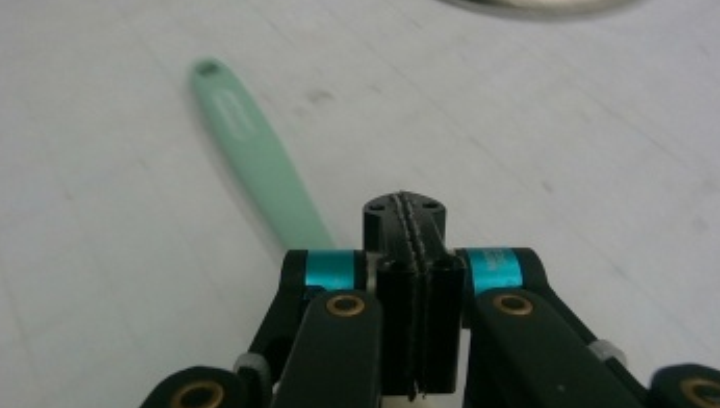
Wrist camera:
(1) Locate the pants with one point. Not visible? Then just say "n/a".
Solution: n/a
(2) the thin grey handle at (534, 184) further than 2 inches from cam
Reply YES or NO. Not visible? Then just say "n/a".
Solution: n/a
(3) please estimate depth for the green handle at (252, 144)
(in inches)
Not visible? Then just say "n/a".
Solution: 5.8 inches
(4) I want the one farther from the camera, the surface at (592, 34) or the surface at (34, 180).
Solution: The surface at (592, 34)
